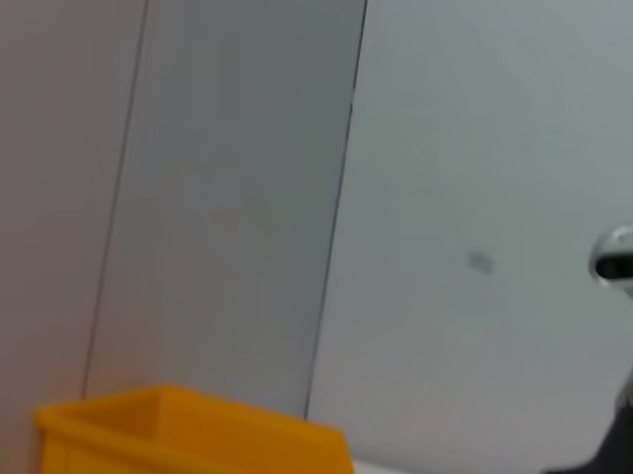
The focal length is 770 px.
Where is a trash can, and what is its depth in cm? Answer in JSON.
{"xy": [191, 436], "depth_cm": 66.0}
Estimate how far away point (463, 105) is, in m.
0.96
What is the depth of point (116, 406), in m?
0.63
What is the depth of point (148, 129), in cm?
64.7
